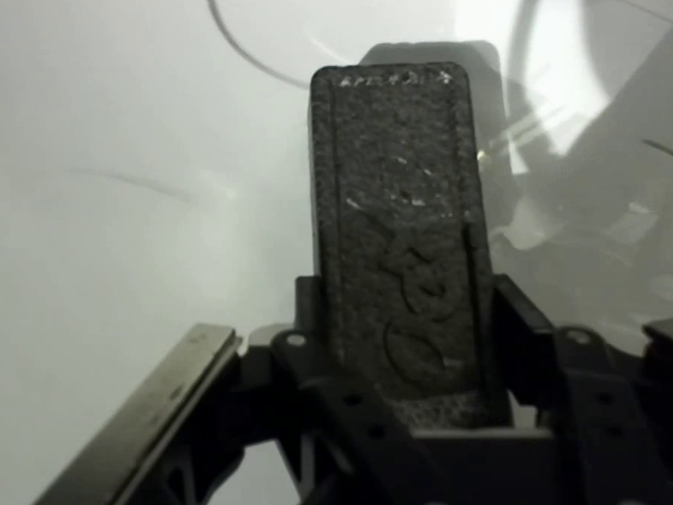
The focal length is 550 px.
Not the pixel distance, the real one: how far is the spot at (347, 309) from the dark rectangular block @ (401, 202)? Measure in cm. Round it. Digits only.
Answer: 4
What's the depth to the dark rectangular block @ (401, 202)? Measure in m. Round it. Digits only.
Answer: 0.16
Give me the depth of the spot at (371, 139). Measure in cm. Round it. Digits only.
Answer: 17
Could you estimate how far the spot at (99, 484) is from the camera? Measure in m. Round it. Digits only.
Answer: 0.08
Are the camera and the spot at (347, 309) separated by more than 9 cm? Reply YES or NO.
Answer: YES
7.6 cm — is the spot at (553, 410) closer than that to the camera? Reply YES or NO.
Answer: NO
